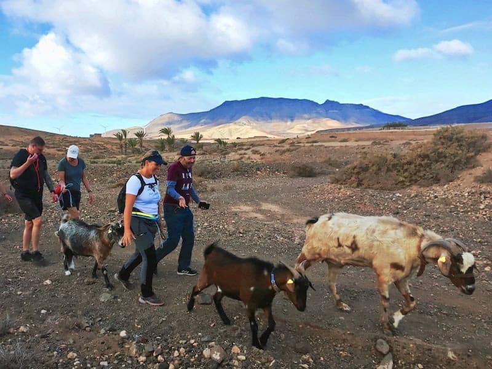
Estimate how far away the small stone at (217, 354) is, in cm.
404.7
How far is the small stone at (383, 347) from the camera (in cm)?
430.5
